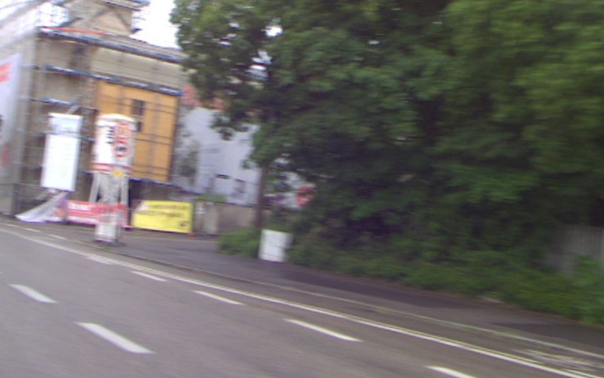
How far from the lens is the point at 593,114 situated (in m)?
14.3

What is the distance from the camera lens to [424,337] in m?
12.3

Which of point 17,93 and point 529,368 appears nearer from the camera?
point 529,368

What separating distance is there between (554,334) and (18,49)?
41.2m

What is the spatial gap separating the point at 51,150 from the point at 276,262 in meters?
21.9

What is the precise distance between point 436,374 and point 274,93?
19.2 m

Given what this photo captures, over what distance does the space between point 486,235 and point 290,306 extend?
303 inches

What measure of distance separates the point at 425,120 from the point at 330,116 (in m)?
2.93

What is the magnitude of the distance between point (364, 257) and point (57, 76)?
3012cm

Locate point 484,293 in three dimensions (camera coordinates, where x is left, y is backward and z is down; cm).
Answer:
(-449, -1934, 256)

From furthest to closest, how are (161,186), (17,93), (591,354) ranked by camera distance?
(161,186)
(17,93)
(591,354)

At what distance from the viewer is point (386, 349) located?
34.1ft

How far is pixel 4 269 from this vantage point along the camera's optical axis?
1322 centimetres

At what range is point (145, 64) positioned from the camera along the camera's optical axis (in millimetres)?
48828

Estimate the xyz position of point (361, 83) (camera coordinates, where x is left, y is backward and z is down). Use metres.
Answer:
(-1.46, -19.47, -2.64)

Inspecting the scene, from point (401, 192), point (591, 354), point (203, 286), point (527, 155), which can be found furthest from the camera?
point (401, 192)

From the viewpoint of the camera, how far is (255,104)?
26.6 meters

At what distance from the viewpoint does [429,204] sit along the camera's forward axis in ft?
69.8

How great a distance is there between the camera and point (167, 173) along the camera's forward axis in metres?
48.5

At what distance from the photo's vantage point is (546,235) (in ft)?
62.7

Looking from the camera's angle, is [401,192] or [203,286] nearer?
[203,286]

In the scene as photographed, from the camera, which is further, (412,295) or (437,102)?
(437,102)

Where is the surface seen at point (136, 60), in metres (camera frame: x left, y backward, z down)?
(11.21, -48.41, -8.34)
